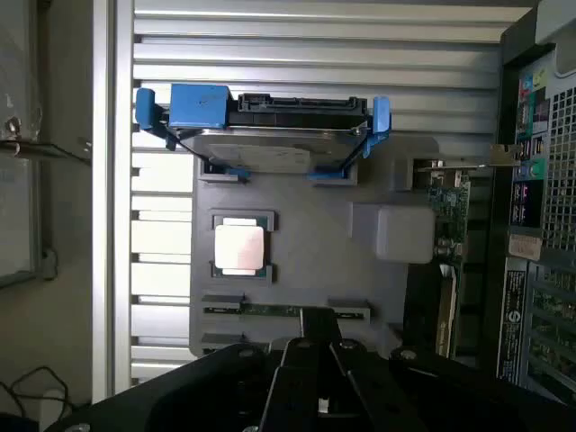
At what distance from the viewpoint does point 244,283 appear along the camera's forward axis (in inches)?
12.41

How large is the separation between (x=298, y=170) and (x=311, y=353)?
0.20 meters

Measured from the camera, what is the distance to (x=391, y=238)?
0.583 ft

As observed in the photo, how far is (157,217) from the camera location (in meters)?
0.33

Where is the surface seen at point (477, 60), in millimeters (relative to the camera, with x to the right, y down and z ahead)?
(169, -142, 312)

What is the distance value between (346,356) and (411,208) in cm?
10.0

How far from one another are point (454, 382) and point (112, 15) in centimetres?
38.0

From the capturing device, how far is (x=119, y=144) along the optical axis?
325 mm

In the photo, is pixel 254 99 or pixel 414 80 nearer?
pixel 254 99

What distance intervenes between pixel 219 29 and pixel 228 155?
0.16 metres

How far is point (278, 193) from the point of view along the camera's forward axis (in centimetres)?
31.5

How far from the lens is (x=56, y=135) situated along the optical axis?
1126mm

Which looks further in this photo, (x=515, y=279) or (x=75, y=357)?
(x=75, y=357)

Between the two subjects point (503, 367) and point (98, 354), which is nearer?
point (503, 367)

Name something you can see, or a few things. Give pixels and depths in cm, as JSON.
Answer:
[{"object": "grey tray", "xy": [315, 247], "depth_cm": 31.6}, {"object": "computer case", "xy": [540, 288], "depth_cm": 28.6}]

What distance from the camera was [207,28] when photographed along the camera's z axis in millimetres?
316

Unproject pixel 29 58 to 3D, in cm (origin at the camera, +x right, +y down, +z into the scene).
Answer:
(-77.0, -48.2, 104.5)

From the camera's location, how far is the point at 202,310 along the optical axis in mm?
298
